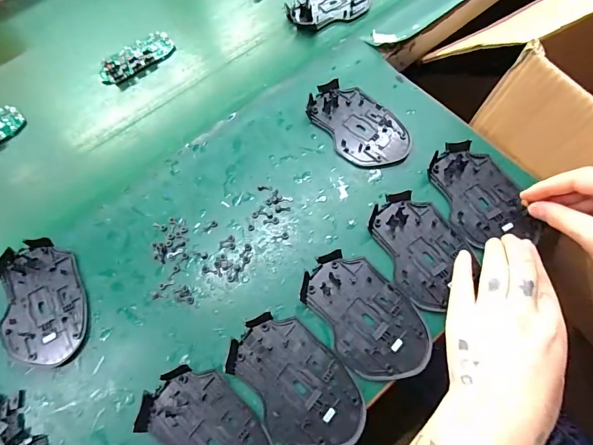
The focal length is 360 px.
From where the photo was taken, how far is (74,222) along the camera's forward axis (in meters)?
0.354

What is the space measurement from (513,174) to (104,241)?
0.403 meters

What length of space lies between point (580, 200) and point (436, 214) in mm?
114

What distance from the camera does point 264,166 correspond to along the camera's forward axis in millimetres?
373

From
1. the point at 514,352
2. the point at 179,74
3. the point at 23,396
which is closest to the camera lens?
the point at 514,352

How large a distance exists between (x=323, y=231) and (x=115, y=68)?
323 mm

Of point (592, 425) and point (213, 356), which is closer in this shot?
point (213, 356)

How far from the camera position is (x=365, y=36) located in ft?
1.424

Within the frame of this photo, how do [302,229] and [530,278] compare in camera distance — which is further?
[302,229]

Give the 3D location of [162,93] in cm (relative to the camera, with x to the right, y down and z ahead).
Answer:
(-16.1, -15.4, 42.4)

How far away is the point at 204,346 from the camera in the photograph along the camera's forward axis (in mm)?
311

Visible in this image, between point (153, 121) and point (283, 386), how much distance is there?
313 mm

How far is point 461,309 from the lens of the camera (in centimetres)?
28.4

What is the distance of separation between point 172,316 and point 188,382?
57 mm

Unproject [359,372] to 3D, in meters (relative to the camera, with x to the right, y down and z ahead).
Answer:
(0.050, 0.120, 0.295)

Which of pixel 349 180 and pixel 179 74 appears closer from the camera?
pixel 349 180

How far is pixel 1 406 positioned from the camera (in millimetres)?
295

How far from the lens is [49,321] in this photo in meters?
0.316

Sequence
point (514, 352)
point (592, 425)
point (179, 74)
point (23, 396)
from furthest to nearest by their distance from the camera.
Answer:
point (592, 425) > point (179, 74) > point (23, 396) > point (514, 352)

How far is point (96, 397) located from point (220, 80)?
0.345 metres

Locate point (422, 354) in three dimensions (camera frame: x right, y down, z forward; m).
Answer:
(0.103, 0.107, 0.300)

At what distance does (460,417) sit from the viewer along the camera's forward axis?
0.793ft

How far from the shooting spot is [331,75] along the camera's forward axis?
1.365 feet
